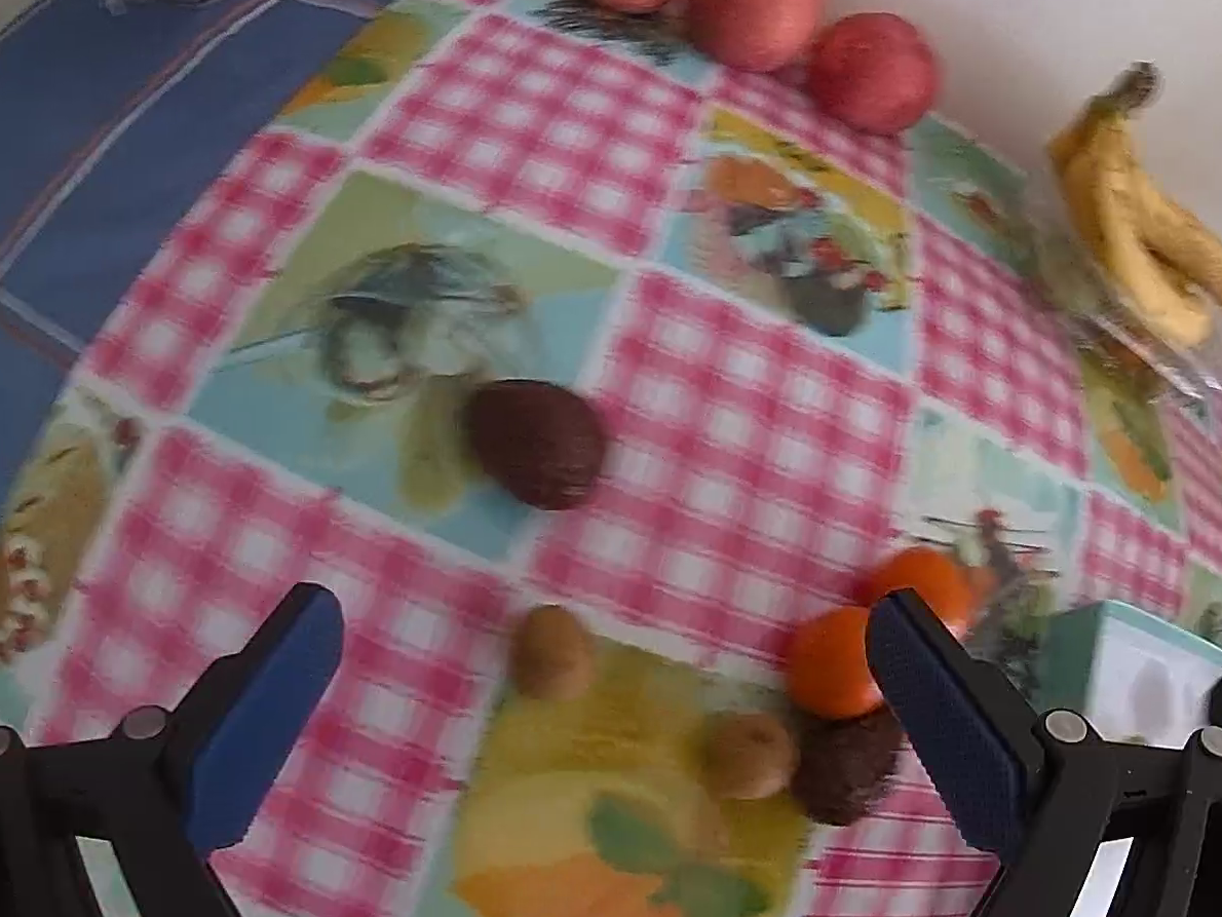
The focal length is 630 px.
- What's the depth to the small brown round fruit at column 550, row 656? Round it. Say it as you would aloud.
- fifteen centimetres
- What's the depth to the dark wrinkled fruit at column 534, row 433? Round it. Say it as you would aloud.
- seventeen centimetres
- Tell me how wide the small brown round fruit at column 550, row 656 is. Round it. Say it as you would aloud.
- two centimetres
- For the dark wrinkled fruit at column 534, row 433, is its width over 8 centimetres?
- no
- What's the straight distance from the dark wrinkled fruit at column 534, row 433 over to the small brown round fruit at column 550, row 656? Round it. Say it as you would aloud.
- six centimetres
